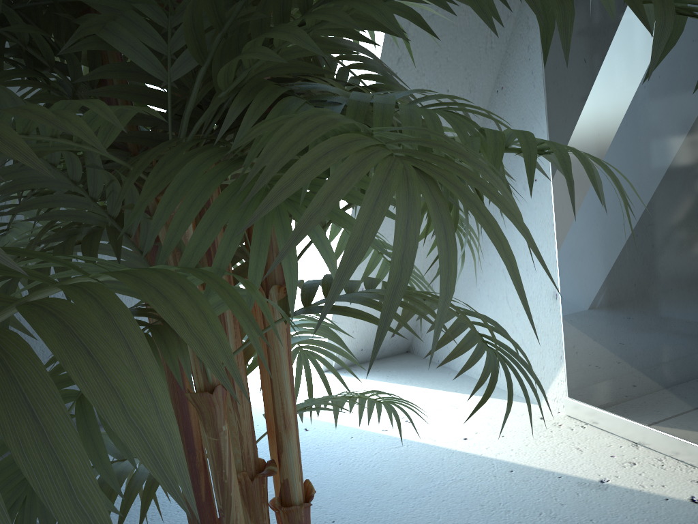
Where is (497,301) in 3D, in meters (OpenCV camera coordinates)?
(0.52, 0.14, 2.14)

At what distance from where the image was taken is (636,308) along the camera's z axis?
159cm

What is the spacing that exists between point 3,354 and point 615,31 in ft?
5.43

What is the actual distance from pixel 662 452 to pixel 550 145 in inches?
58.7

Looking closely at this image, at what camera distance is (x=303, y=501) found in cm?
59

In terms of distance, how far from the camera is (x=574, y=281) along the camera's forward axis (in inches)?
70.0

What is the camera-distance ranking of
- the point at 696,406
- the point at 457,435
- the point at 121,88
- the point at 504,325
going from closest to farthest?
the point at 121,88 < the point at 696,406 < the point at 457,435 < the point at 504,325

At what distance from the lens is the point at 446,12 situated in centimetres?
173

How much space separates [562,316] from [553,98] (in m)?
0.65

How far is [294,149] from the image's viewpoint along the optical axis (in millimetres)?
236

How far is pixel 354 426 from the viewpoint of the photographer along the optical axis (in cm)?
200

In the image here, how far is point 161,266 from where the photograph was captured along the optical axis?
32 centimetres

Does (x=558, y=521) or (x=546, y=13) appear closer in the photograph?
(x=546, y=13)

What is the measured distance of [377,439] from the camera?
188 cm

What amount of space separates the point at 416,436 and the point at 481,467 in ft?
0.95

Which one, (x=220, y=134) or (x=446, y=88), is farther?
(x=446, y=88)

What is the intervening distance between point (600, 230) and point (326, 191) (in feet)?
5.29

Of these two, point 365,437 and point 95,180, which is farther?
point 365,437

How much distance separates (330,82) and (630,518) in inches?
47.4

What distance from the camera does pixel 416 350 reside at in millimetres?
2745

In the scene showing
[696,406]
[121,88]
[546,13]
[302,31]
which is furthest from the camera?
[696,406]

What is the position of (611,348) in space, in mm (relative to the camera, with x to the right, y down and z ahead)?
(733, 242, 1686)

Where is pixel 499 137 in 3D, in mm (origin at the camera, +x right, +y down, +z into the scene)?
(99, -82, 400)
